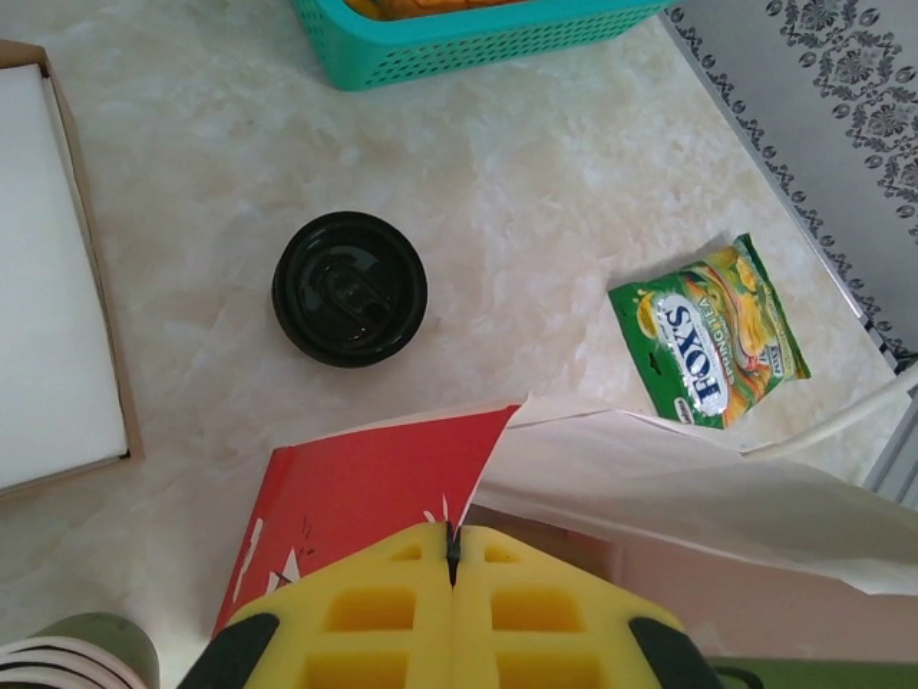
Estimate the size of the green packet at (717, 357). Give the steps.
True size ≈ 12.5 cm
Edges: (680, 269), (742, 414)
Size in pixels = √((742 - 680)² + (414 - 269)²) = 158 px
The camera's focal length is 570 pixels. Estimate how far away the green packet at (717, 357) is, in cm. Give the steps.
Depth = focal length · true size / size in pixels = 570 · 12.5 / 158 = 45.1 cm
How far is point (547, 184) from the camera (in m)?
0.445
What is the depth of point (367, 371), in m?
0.362
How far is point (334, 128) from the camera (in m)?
0.385
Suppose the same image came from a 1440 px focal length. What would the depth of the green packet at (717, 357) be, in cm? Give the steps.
Depth = focal length · true size / size in pixels = 1440 · 12.5 / 158 = 113.9 cm
